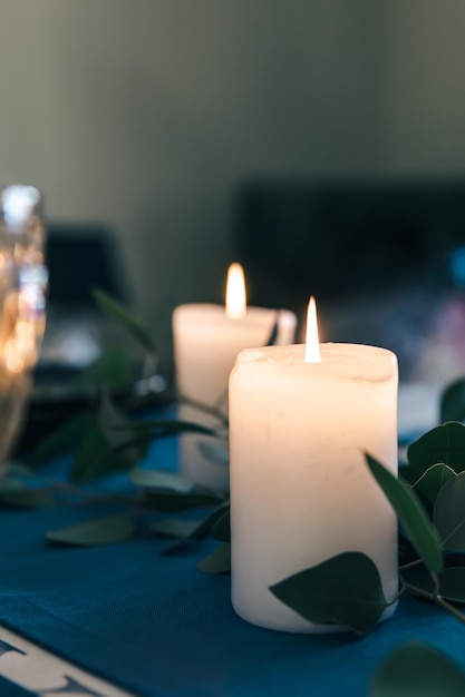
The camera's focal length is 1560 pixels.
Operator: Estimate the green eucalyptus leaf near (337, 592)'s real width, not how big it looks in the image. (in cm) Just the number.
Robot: 2.7
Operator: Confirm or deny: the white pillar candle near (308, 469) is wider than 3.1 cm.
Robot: yes
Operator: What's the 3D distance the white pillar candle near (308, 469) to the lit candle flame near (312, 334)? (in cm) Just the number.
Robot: 6.1
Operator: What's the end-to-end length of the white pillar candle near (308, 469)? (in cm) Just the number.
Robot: 11.7
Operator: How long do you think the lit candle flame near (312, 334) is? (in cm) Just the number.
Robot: 2.7
